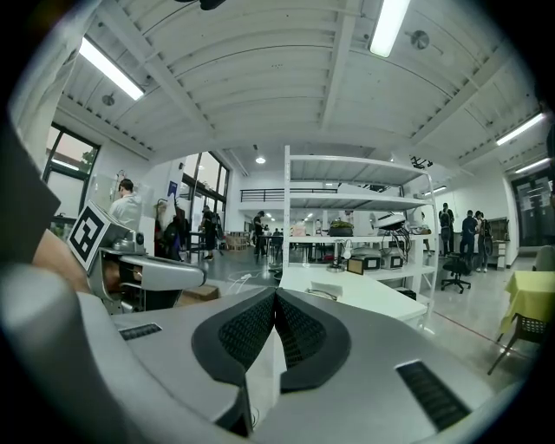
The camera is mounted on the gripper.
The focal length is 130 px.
Q1. Find the distance between the surface at column 211, row 155 and the camera. [m] Digits only.
A1. 5.12

Q2. the depth at the surface at column 238, row 257, in m? Digits only.
A2. 3.79

Q3. Give me the direct distance from the surface at column 211, row 155 to the surface at column 395, row 259. [m] Digits only.
A3. 6.75

Q4. Assess if the surface at column 395, row 259 is at a larger distance from the camera than the surface at column 242, row 281. True or false?
A4. false

Q5. what is distance of the surface at column 158, row 194 to the camera
[m] Digits only.
A5. 2.57

